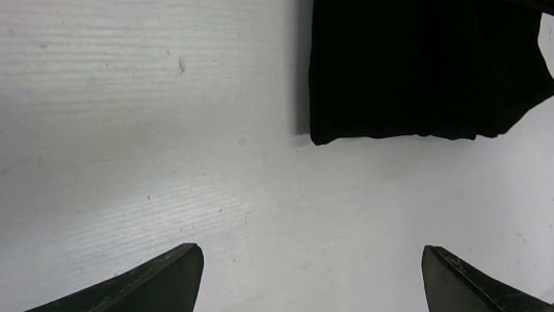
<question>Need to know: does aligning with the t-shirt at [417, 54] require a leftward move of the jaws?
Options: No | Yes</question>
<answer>No</answer>
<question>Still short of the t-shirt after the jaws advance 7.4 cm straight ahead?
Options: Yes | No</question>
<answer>Yes</answer>
